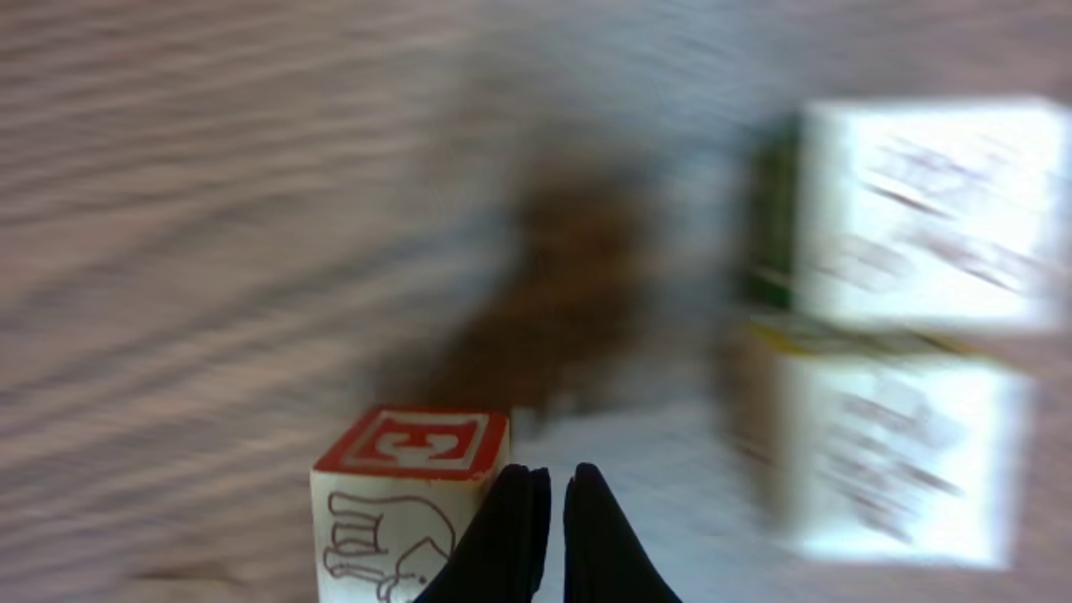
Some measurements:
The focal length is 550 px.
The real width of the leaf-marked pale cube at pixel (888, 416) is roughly 35 mm.
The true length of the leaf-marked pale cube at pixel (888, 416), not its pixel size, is 55 mm.
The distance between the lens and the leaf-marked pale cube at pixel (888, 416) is 79 mm.
